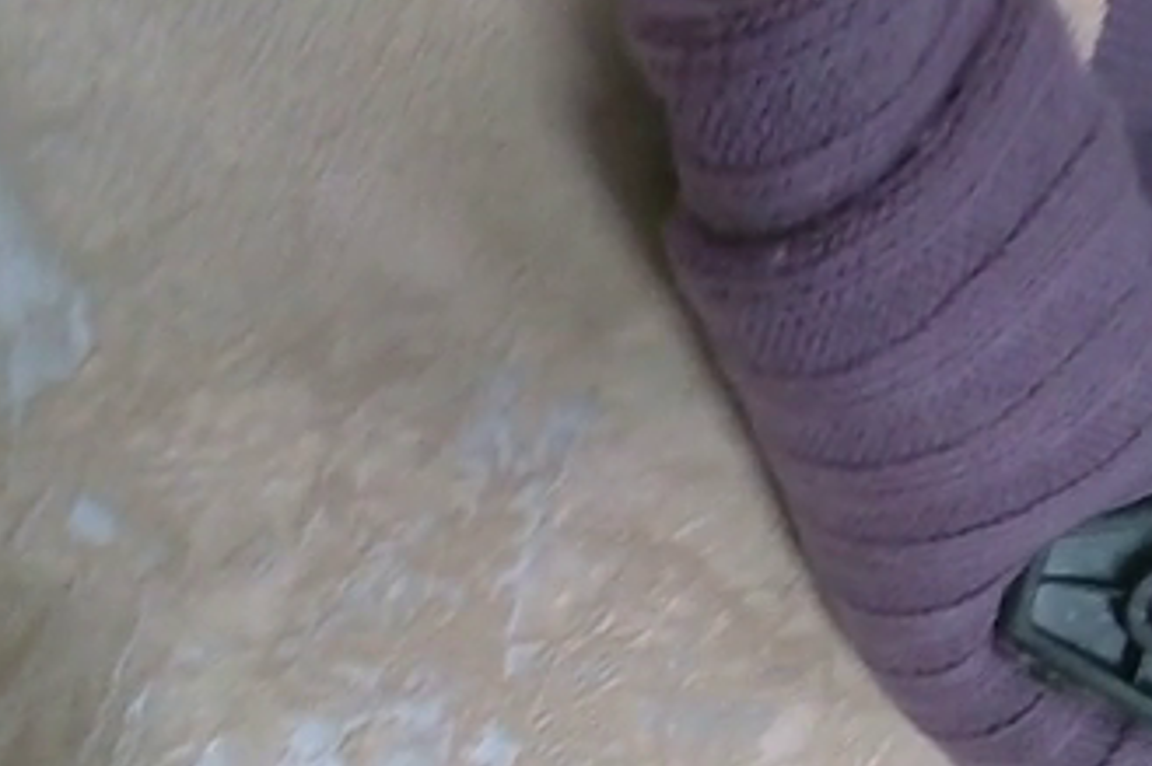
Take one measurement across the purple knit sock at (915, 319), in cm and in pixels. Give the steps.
Physical span ≈ 4.3 cm
Endpoints: (741, 399), (1151, 211)
Apparent span = √((1151 − 741)² + (399 − 211)²) = 451 px
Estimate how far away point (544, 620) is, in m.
0.133
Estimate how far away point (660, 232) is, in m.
0.129
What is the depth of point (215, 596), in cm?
11.0
